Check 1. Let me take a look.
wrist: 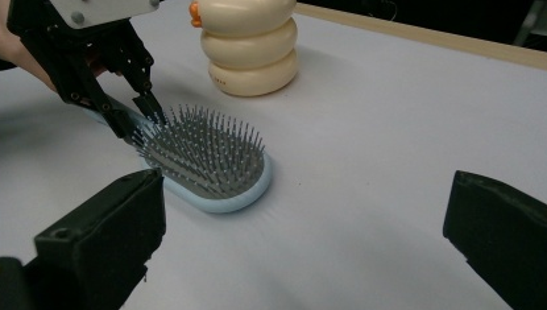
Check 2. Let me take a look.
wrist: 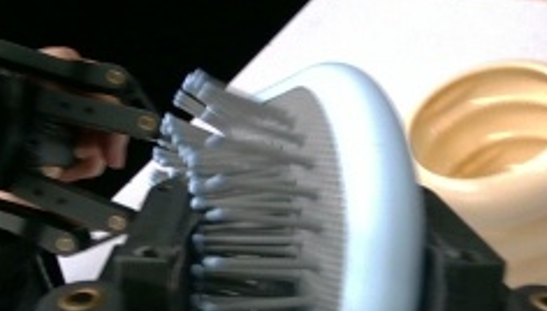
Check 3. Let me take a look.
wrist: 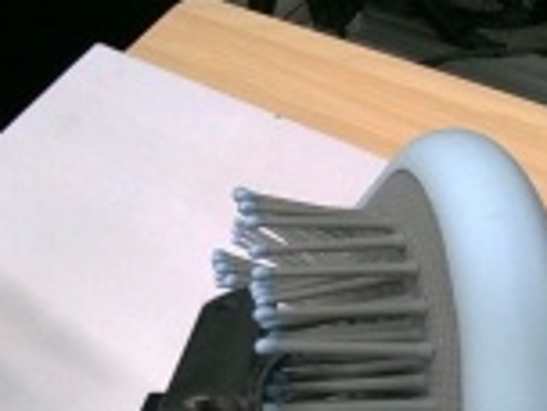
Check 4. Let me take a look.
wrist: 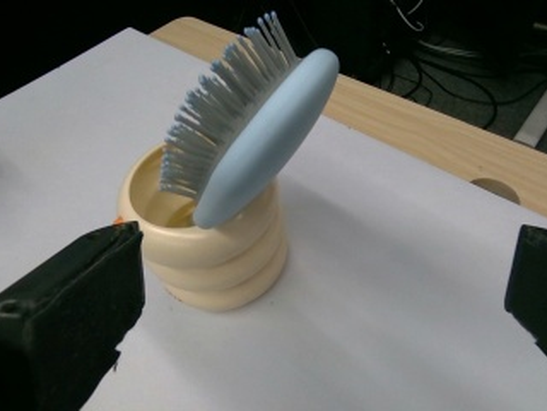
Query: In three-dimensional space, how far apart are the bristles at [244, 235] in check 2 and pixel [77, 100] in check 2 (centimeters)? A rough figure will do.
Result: 14
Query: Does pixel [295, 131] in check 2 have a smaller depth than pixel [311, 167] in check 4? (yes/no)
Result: yes
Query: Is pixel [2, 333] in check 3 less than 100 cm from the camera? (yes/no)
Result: yes
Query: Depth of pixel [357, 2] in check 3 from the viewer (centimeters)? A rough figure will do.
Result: 167
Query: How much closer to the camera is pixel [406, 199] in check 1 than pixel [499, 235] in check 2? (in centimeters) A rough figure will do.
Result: 6
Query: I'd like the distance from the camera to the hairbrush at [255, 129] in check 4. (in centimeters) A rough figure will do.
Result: 12
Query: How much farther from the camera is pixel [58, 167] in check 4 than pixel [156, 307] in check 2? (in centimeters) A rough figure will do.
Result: 33
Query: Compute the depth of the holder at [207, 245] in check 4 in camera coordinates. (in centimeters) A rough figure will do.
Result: 21
